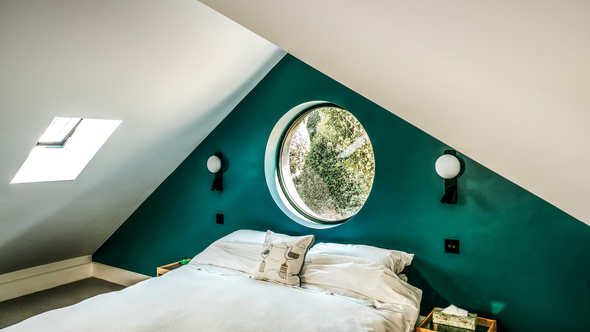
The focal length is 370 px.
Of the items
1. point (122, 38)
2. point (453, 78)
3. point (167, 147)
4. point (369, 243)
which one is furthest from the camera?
point (167, 147)

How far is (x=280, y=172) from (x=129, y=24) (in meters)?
1.86

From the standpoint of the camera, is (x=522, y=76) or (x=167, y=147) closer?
(x=522, y=76)

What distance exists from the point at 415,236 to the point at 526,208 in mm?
729

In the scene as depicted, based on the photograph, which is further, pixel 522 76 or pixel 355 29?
pixel 355 29

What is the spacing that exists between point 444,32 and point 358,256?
1.97m

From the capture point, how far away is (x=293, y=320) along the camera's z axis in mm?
1983

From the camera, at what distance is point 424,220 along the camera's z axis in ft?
8.80

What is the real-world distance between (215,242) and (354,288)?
1421mm

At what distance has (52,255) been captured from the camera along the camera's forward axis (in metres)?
4.12

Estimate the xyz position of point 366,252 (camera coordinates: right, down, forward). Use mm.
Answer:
(505, 615, 2646)

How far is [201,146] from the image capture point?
3.90 m

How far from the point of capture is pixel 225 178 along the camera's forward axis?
12.2ft

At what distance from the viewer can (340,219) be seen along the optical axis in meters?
3.26

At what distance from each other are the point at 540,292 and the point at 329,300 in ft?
4.38

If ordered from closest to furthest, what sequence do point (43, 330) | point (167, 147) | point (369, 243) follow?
point (43, 330), point (369, 243), point (167, 147)

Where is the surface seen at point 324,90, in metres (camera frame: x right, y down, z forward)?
(0.25, -0.63, 3.13)

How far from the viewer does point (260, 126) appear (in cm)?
351

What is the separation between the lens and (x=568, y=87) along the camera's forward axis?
81 centimetres

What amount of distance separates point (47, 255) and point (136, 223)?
931 mm

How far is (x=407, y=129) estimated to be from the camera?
2750 millimetres

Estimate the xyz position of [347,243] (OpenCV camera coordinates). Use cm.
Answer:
(42, 62, 301)

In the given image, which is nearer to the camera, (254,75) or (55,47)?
(55,47)
